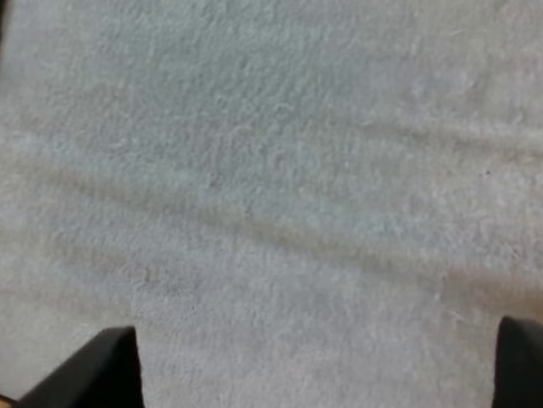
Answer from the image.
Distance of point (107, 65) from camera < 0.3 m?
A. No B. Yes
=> A.
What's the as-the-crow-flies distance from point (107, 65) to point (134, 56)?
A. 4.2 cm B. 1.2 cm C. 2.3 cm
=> C.
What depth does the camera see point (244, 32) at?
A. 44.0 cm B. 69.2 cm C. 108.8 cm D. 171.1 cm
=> A.
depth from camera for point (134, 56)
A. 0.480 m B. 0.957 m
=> A.
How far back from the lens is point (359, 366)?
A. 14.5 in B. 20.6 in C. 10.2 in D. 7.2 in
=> A.
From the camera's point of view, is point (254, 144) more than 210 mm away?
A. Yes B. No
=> A.
